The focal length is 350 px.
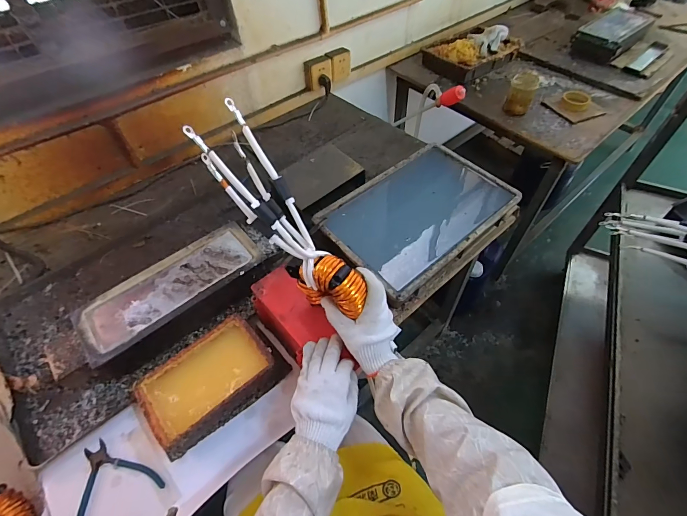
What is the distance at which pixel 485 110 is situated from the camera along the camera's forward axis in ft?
3.985

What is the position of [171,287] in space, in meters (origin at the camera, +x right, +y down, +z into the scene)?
(-0.330, 0.056, 0.686)

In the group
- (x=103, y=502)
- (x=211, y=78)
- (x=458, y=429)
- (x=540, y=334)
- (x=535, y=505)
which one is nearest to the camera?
(x=535, y=505)

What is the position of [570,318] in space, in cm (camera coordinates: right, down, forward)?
(90.7, 24.0, 134.6)

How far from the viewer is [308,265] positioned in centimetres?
50.4

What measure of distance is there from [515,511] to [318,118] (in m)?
1.137

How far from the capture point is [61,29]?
0.773 m

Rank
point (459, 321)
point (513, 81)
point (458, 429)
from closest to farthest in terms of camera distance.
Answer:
1. point (458, 429)
2. point (513, 81)
3. point (459, 321)

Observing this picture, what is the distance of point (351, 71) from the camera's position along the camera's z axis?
128.3cm

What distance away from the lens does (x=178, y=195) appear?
3.199 feet

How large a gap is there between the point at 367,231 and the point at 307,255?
32.9cm

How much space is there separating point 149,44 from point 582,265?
180.6cm

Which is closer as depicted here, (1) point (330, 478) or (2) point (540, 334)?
(1) point (330, 478)

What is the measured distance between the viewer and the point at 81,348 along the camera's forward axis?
2.040ft

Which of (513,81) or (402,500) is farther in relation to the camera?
(513,81)

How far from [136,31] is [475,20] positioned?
1446 mm

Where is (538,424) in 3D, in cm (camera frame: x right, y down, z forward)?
(68.1, 57.7, 119.3)

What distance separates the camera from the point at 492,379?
1.367m

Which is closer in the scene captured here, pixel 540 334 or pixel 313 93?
pixel 313 93

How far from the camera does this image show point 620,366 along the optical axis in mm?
847

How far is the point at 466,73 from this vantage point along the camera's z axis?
50.21 inches

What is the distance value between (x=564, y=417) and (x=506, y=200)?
84.5 cm

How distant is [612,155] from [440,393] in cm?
223.8
